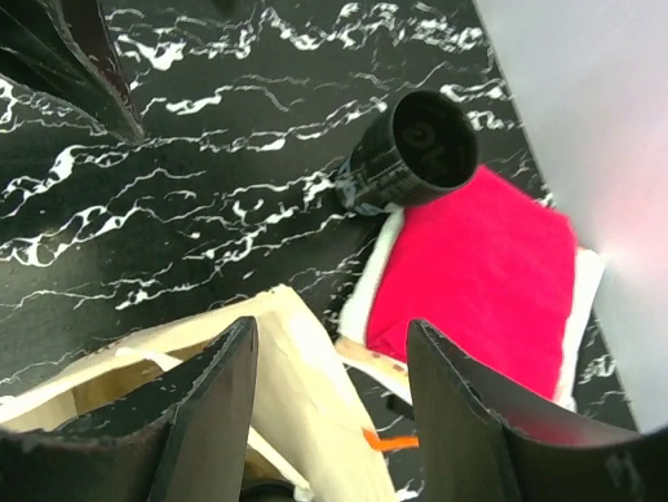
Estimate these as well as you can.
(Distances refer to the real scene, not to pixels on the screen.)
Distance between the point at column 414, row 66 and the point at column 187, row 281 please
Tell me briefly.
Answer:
Best guess: 36.3 centimetres.
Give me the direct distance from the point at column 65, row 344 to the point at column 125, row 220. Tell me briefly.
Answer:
~11.3 centimetres
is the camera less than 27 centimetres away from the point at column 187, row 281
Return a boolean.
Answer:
false
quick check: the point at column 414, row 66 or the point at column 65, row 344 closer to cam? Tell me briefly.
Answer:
I'd say the point at column 65, row 344.
